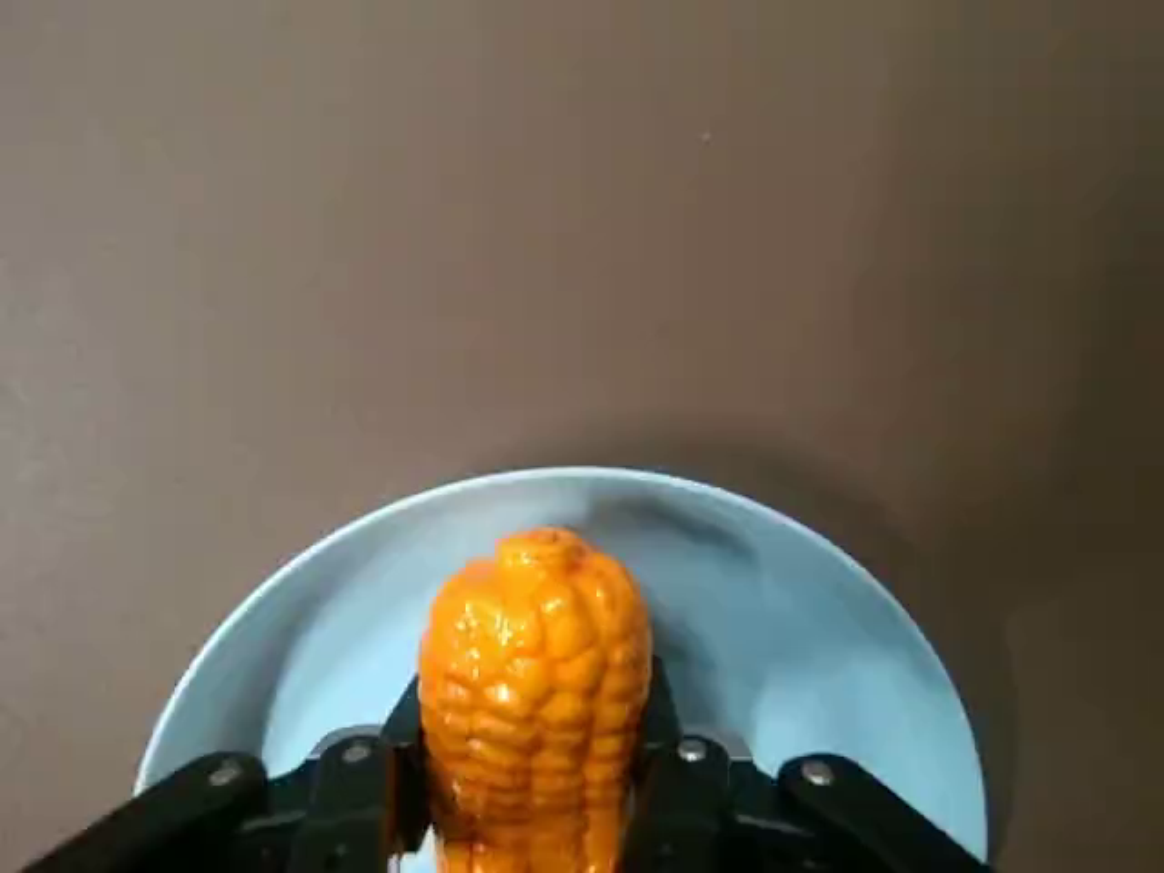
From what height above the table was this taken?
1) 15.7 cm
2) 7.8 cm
1)
